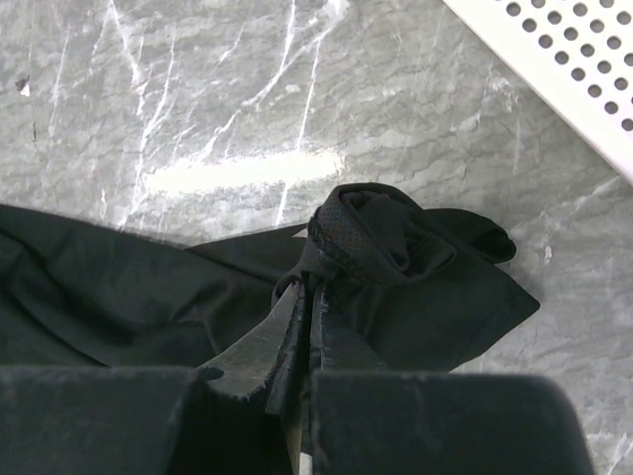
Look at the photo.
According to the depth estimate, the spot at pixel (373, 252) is 14.3 cm from the camera.
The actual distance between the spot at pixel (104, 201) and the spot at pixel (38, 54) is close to 11.5 cm.
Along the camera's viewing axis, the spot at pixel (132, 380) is 3.4 cm out.
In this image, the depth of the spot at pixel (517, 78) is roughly 23.5 cm.
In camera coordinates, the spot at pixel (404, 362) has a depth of 26.2 cm.
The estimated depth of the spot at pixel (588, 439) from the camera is 24.4 cm.
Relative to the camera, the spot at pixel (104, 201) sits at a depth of 31.3 cm.
